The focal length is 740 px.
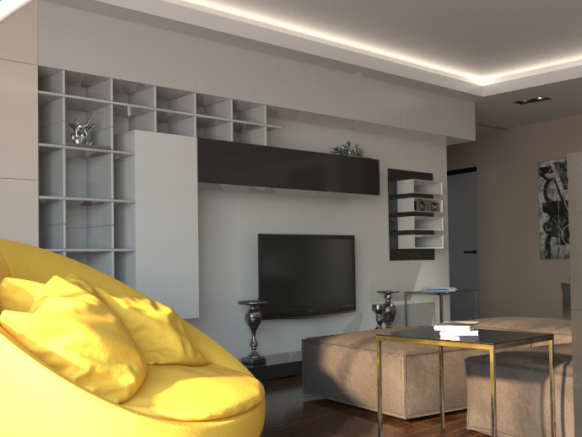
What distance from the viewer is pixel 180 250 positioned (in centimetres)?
521

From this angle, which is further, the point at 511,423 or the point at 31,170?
the point at 31,170

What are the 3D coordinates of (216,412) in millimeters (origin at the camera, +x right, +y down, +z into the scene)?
(-259, 678, 2596)

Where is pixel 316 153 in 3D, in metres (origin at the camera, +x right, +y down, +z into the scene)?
(0.22, -0.54, 6.11)

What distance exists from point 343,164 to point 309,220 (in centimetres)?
60

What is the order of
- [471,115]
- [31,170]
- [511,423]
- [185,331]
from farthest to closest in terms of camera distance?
1. [471,115]
2. [31,170]
3. [185,331]
4. [511,423]

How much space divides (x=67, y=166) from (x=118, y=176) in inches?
13.2

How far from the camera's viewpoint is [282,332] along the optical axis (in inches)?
247

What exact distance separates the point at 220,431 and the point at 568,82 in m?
5.43

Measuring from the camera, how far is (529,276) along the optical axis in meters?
8.86

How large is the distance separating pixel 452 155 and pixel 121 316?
7523 millimetres

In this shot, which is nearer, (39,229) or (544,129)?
(39,229)

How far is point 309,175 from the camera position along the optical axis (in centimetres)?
605

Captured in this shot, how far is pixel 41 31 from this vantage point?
4664 millimetres

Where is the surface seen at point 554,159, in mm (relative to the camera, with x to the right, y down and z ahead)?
(3097, -691, 8539)

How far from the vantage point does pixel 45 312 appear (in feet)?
8.56

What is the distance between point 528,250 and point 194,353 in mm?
6492

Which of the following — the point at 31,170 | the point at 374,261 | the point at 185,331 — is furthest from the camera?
the point at 374,261

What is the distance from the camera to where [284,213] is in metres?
6.35

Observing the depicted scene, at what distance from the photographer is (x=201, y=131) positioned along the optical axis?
582 centimetres

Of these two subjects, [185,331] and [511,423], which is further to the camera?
[185,331]

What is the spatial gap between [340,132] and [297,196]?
0.82 metres

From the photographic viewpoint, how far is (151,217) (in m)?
5.08
